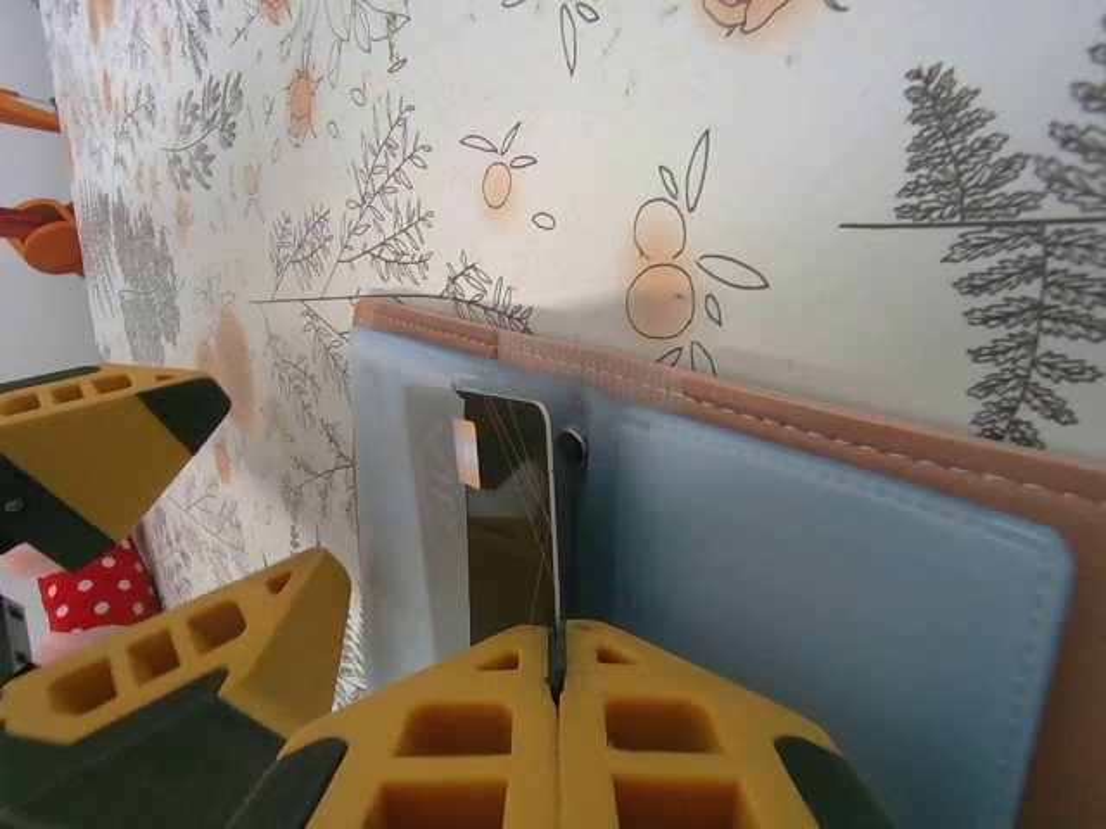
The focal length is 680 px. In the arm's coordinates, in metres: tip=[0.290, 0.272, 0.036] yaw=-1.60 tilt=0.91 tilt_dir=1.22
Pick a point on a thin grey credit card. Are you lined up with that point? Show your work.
Thin grey credit card: at (502, 518)
Where the gripper would land if lowered vertically: (642, 622)
Error right in the image ~ -0.024 m
Error up in the image ~ 0.012 m
Image right, in the arm's axes = (cos(yaw), sin(yaw)) = (cos(-1.60), sin(-1.60)) = (-0.029, -1.000)
Image up, in the arm's axes = (-sin(yaw), cos(yaw)) = (1.000, -0.029)
Move = error right * image right + error up * image up = -0.024 * (-0.029, -1.000) + 0.012 * (1.000, -0.029) = (0.013, 0.024) m
New position = tip + move = (0.290, 0.272) + (0.013, 0.024) = (0.303, 0.296) m
Distance to move = sqrt(0.013**2 + 0.024**2) = 0.027 m
Lined up (within 0.02 m)? 0.027 >= 0.02, so no
